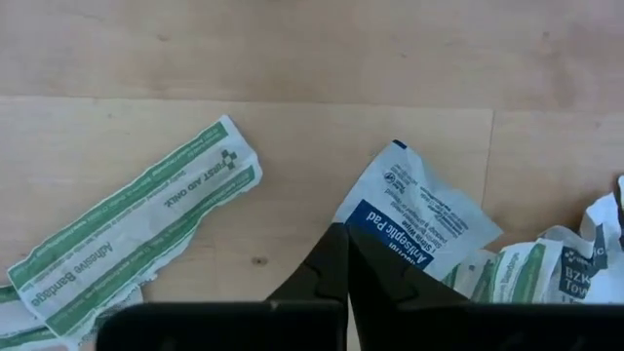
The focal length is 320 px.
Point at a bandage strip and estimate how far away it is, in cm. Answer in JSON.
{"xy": [136, 234], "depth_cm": 10.2}
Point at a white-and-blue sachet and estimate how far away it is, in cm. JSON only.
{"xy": [428, 211], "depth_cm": 11.6}
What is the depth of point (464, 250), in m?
0.12
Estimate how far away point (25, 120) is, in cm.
9.5
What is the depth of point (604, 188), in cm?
12.5
